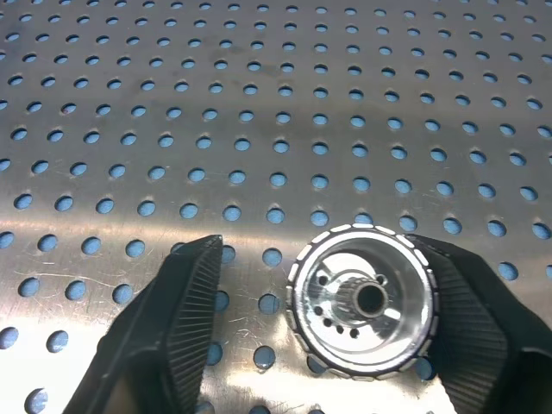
**what is distance of pixel <304, 203> to the camera
(in millimetres)**
131

**what is distance of the roller seen at <363, 300> to the camera
(in millimetres)**
83

**what is distance of pixel <234, 244> to the camera
(in millimetres)**
123

**what is distance of pixel <226, 128> to the camera
(in millimetres)**
149

